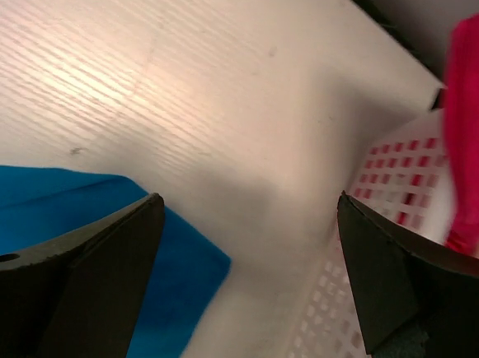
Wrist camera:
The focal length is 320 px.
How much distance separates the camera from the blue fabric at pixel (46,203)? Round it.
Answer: 7 inches
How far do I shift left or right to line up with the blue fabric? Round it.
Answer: left 4 inches
